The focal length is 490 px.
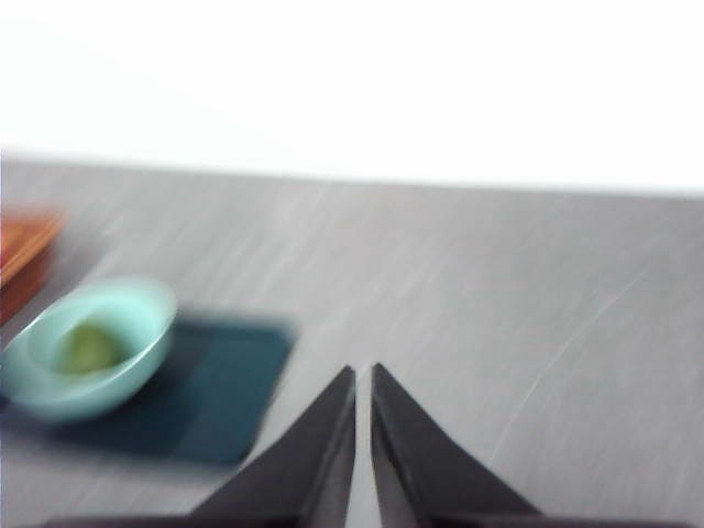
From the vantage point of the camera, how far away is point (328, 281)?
56.7 cm

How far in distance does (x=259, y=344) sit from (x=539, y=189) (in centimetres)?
48.4

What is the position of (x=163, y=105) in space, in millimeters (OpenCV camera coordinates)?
(-323, -258, 815)

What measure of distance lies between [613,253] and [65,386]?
588 millimetres

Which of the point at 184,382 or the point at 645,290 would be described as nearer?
the point at 184,382

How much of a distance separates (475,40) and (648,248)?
13.80 inches

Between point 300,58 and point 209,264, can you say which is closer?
point 209,264

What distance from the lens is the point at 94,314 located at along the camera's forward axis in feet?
1.467

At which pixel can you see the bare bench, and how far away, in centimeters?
(495, 298), 53.9 centimeters

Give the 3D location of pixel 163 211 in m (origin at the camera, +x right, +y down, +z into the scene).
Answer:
(-0.276, -0.071, 0.695)

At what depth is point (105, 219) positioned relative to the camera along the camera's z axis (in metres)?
0.679

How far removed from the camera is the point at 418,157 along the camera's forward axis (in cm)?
78.8

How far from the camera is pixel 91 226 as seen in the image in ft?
2.184

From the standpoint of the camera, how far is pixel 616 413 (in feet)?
1.371

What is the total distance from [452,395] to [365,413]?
0.078 meters

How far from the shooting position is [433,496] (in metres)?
0.070

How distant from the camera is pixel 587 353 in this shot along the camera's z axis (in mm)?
473

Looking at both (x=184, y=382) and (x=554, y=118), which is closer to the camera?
(x=184, y=382)
